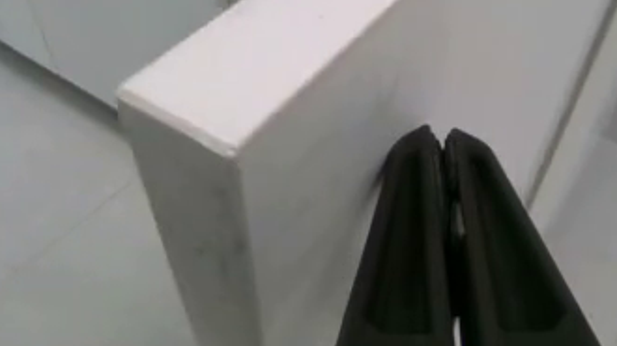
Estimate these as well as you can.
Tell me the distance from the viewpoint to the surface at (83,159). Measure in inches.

Roughly 42.8 inches.

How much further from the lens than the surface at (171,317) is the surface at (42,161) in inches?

Roughly 8.1 inches.

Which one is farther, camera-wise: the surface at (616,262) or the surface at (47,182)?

The surface at (47,182).

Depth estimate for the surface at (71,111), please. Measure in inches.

Roughly 45.8 inches.

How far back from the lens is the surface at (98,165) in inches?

Roughly 42.3 inches.

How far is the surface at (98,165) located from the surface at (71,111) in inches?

Roughly 5.9 inches.

